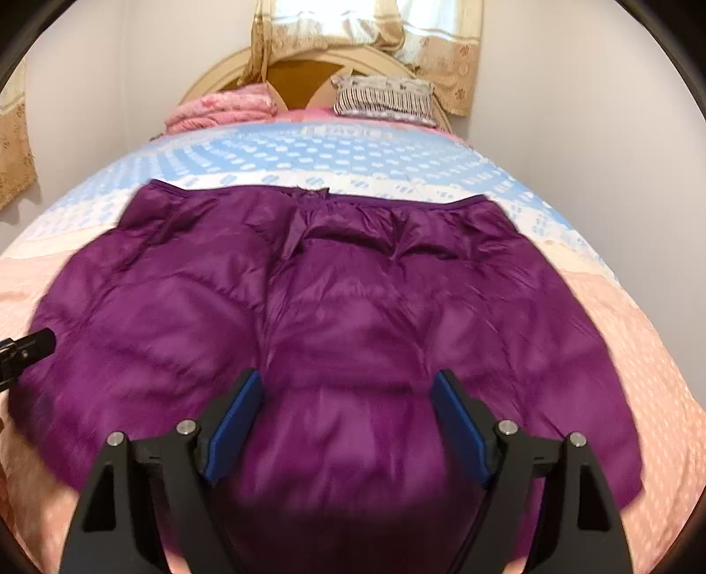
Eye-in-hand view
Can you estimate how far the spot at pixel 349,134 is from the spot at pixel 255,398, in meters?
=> approx 0.852 m
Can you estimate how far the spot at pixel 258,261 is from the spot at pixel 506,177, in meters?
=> approx 0.731 m
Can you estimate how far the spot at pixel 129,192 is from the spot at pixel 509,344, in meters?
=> approx 0.637 m
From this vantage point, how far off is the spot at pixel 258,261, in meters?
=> Close to 0.177 m.
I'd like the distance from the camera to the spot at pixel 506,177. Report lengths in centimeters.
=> It's roughly 60.0 cm from the lens.
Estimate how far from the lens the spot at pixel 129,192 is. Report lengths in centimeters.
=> About 38.7 cm from the camera.
